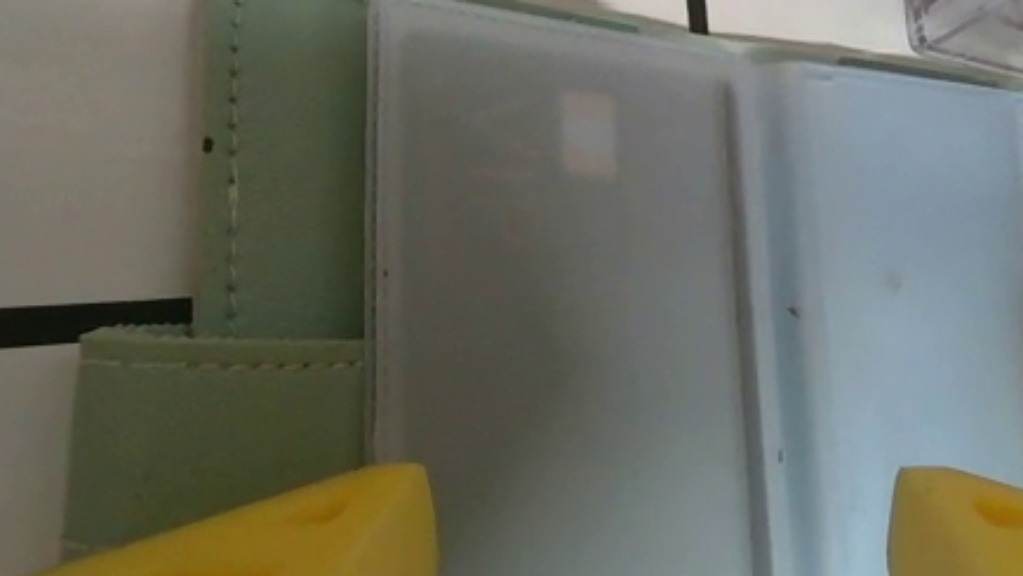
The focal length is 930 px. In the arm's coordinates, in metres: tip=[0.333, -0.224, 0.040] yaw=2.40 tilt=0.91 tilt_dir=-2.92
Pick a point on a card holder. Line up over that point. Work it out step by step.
Card holder: pixel (607, 353)
Where the gripper would land: (556, 492)
Offset right in the image: about 0.006 m
Offset up in the image: about 0.017 m
Image right, in the arm's axes = (cos(yaw), sin(yaw)) = (cos(2.40), sin(2.40)) = (-0.737, 0.675)
Image up, in the arm's axes = (-sin(yaw), cos(yaw)) = (-0.675, -0.737)
Move = offset right * image right + offset up * image up = 0.006 * (-0.737, 0.675) + 0.017 * (-0.675, -0.737) = (-0.016, -0.008) m
Target = tip + move = (0.333, -0.224) + (-0.016, -0.008) = (0.317, -0.232) m
Distance to move = sqrt((-0.016)^2 + (-0.008)^2) = 0.018 m
Lined up already (within 0.02 m)? 0.018 < 0.02, so yes
